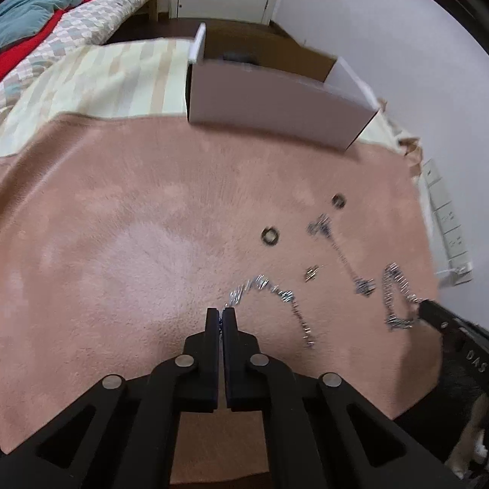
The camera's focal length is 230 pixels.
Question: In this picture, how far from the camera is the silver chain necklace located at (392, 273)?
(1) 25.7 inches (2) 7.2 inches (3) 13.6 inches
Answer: 2

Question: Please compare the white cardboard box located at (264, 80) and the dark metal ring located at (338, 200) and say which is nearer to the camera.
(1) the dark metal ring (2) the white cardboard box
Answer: 2

